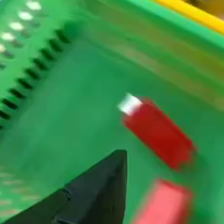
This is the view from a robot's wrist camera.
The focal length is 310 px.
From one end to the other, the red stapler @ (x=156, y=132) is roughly 4.1 cm.
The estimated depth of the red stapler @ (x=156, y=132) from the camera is 14.9 cm.
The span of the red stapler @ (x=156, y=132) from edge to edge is 1.8 cm.
